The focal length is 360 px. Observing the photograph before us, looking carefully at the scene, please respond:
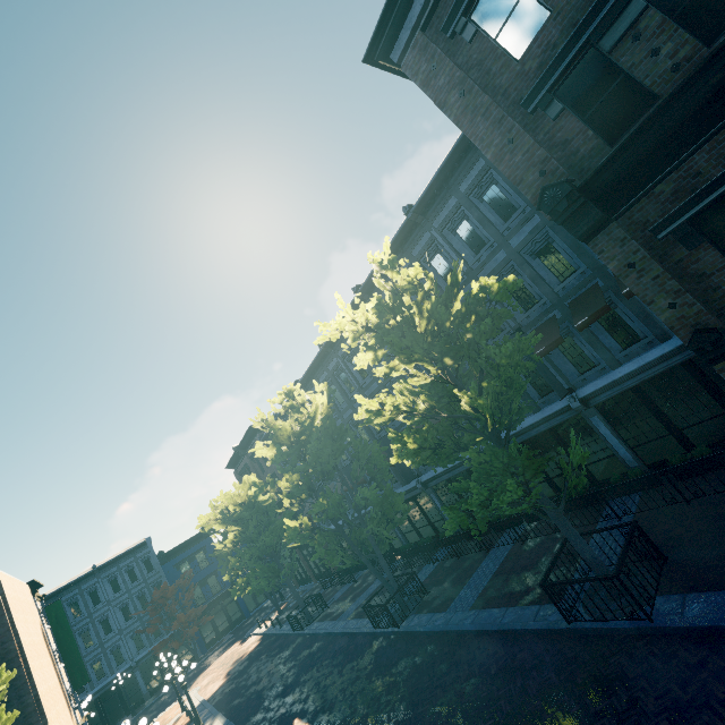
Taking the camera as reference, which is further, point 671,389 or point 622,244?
point 671,389

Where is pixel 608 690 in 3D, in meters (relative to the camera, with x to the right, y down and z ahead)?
(4.66, 6.20, 6.86)

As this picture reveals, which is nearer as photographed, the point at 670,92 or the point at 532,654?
the point at 670,92

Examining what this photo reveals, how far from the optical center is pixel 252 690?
63.1 ft

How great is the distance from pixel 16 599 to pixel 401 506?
20.1 metres

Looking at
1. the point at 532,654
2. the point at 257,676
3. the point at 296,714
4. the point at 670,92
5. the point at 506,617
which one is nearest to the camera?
the point at 670,92

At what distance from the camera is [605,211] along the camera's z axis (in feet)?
26.2

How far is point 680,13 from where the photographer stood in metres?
6.50

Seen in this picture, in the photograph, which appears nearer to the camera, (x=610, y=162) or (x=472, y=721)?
(x=610, y=162)

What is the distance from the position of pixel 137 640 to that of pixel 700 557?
47.7 m

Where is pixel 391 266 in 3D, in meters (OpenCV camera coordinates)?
(0.61, -2.02, 7.63)

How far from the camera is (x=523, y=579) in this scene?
39.2 ft

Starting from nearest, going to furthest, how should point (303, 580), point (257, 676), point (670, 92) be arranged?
1. point (670, 92)
2. point (257, 676)
3. point (303, 580)

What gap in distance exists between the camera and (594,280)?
1197cm

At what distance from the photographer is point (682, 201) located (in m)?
7.16

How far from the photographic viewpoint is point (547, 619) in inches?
372

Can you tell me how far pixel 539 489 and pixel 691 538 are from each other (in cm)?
431

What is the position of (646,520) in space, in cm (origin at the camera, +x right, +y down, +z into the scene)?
(834, 464, 1065)

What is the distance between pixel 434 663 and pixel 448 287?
11.3m

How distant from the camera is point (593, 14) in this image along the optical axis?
7062 millimetres

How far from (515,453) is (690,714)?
19.7 ft

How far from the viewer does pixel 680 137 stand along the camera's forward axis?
22.7ft

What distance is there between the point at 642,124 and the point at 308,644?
2555 centimetres
